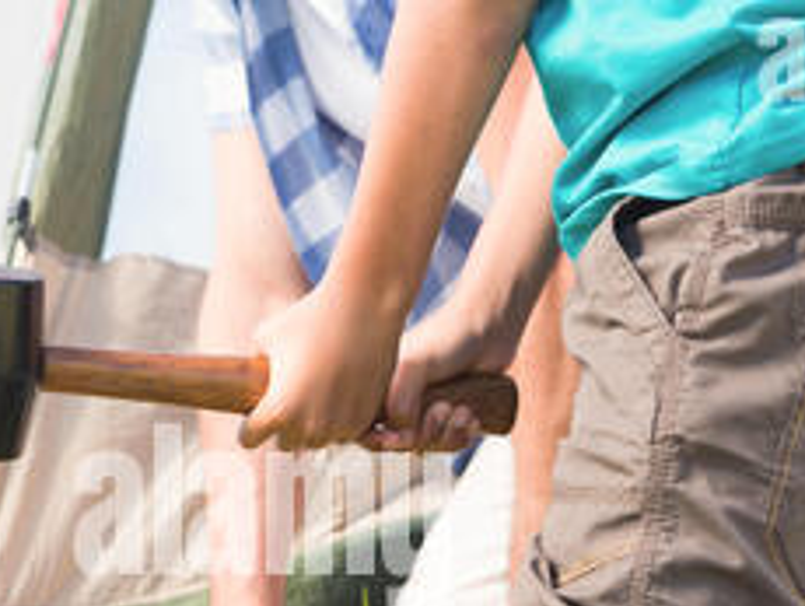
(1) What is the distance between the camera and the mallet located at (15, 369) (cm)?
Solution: Around 148.6 centimetres.
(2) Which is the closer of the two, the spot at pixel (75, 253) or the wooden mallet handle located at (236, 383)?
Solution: The wooden mallet handle located at (236, 383).
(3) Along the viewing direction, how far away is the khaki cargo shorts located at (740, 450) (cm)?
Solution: Around 137.3 centimetres.
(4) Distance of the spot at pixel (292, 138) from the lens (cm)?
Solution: Around 183.6 centimetres.
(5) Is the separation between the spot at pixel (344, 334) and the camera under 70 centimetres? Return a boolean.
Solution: False
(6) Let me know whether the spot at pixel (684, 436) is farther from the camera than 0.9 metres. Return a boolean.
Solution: True
